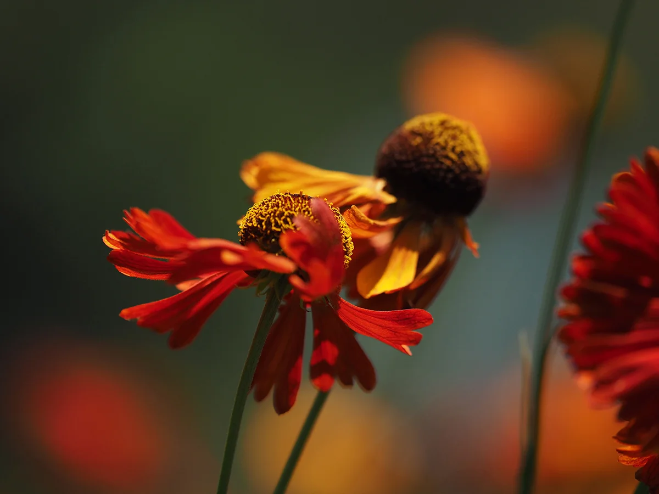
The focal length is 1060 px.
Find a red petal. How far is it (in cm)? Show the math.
Position in the image: (185, 308)
Opposite edges: (140, 325), (247, 276)
Size in the image = √((247 − 140)² + (325 − 276)²) = 118 px
Physical size ≈ 1.7 cm
Distance = focal length × physical size / size in the image = 1060 × 1.7 / 118 = 15.3 cm
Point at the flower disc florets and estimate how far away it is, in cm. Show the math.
Position in the image: (283, 220)
Opposite edges: (241, 220), (348, 228)
Size in the image = √((348 − 241)² + (228 − 220)²) = 107 px
Physical size ≈ 1.6 cm
Distance = focal length × physical size / size in the image = 1060 × 1.6 / 107 = 15.9 cm
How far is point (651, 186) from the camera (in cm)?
13.2
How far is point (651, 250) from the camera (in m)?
0.127
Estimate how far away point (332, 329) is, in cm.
16.3
